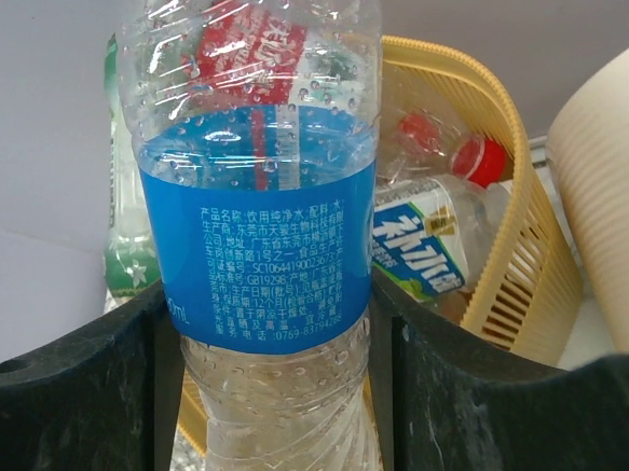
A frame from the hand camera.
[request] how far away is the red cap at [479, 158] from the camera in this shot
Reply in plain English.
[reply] From where the picture was taken, the red cap at [479, 158] is about 26.0 cm away.
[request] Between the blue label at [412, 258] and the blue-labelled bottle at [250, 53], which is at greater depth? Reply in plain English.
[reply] In this photo, of the blue label at [412, 258] and the blue-labelled bottle at [250, 53], the more distant one is the blue label.
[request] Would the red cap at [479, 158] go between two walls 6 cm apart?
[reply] Yes
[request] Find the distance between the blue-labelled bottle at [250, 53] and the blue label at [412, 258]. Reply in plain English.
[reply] The blue-labelled bottle at [250, 53] and the blue label at [412, 258] are 16.4 cm apart.
